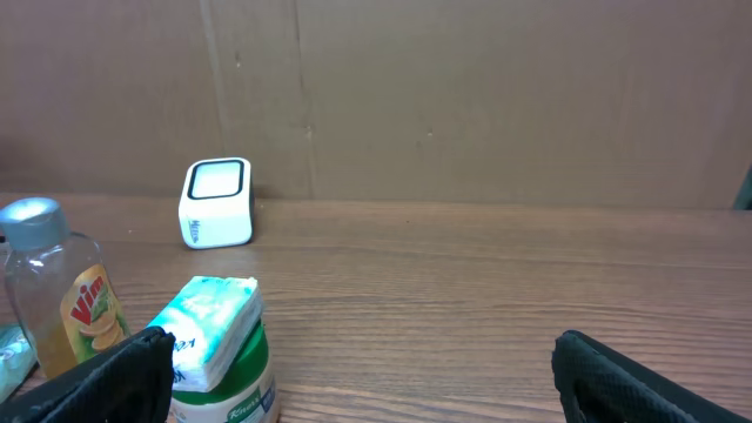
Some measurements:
**Question:** Estimate how much forward motion is left before the fingertips draw even with the bottle seen at 61,294.
[A] 21.5 cm
[B] 13.3 cm
**Answer:** B

**Question:** What lateral offset separates the bottle seen at 61,294 from the gripper's fingertips?
[A] left by 20.9 cm
[B] right by 20.9 cm
**Answer:** A

